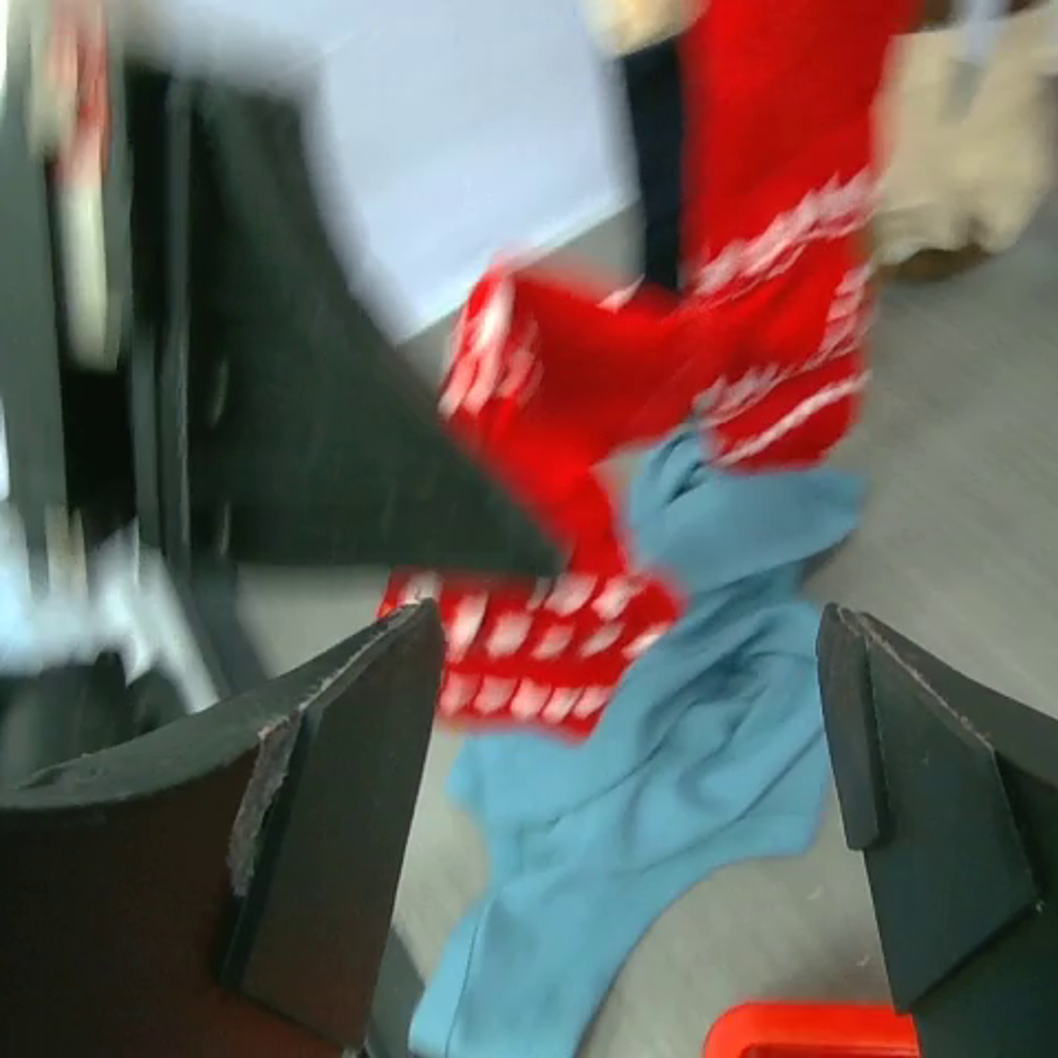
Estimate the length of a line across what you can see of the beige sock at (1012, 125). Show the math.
Actual size ~ 5.2 cm
Edge pixels: (961, 123), (1051, 127)
Apparent size = sqrt((1051 - 961)**2 + (127 - 123)**2) = 90 px
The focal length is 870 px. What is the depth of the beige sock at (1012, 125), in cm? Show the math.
Distance = focal length * actual size / apparent size = 870 * 5.2 / 90 = 50.3 cm
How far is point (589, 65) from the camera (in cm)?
66.0
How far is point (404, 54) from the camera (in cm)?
57.4
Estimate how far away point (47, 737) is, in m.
0.359
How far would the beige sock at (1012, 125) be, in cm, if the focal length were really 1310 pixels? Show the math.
Distance = focal length * actual size / apparent size = 1310 * 5.2 / 90 = 75.7 cm
